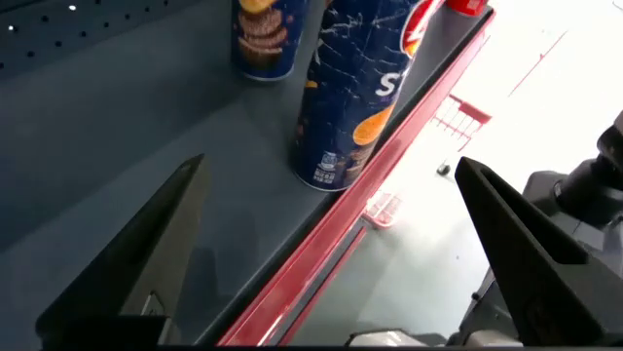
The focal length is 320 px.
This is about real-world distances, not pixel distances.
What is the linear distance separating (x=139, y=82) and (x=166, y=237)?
0.282m

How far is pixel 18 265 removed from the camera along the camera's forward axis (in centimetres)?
20.8

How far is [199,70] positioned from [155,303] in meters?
0.301

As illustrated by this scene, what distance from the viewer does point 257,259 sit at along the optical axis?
231mm

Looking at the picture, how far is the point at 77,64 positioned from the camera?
1.033ft

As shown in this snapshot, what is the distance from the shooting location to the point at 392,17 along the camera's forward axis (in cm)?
15.7

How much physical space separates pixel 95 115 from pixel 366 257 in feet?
3.629

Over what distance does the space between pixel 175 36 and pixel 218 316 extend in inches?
12.00

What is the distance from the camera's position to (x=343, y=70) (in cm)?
19.1

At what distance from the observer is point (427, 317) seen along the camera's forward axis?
1188 mm

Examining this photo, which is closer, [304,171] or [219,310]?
[219,310]

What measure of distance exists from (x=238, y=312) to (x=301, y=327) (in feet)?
3.029

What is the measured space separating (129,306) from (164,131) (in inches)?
9.65

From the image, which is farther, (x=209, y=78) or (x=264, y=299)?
(x=209, y=78)

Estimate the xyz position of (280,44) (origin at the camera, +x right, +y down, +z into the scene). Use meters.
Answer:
(-0.026, -0.130, 0.301)

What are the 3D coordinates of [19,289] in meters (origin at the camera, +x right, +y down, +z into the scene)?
(-0.180, 0.066, 0.201)

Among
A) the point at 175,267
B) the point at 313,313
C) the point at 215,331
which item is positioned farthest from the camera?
the point at 313,313

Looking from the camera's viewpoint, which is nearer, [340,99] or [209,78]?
[340,99]

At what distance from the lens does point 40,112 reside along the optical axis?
0.277 meters

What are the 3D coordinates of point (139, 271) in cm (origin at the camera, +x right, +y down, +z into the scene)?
(-3.9, 2.1, 7.5)

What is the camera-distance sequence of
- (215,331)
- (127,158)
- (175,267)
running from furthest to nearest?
(127,158)
(215,331)
(175,267)

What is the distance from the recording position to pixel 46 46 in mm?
297

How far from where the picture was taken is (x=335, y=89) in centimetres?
20.2
